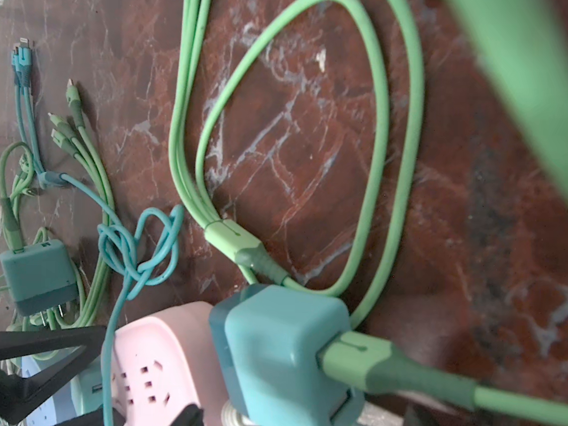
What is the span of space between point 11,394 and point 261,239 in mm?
183

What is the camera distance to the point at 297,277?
0.430 feet

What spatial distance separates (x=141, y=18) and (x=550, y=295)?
8.59 inches

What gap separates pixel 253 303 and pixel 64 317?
0.896 feet

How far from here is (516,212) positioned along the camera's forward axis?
0.269 ft

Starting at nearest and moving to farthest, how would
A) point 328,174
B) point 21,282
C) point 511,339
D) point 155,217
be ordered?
point 511,339 < point 328,174 < point 155,217 < point 21,282

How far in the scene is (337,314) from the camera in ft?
0.320

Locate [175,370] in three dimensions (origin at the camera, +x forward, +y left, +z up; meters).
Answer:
(0.139, 0.045, -0.062)

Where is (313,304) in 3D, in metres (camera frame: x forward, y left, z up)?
(0.101, -0.009, -0.026)

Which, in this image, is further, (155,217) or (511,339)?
(155,217)

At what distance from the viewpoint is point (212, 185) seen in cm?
16.2

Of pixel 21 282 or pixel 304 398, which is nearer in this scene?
pixel 304 398

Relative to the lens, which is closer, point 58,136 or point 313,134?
point 313,134

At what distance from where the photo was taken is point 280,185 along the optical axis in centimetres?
13.3

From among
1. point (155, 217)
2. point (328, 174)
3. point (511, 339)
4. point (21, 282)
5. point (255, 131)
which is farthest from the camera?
point (21, 282)

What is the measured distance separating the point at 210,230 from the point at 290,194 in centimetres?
3.6

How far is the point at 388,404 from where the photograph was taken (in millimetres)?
108

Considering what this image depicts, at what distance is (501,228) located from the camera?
0.277ft

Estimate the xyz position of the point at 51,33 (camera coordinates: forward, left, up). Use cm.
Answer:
(28.4, 18.5, 13.4)

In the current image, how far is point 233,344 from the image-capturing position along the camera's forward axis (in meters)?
0.108

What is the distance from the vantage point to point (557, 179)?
0.250 feet

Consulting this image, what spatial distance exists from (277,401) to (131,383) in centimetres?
10.3

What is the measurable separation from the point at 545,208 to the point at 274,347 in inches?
3.04
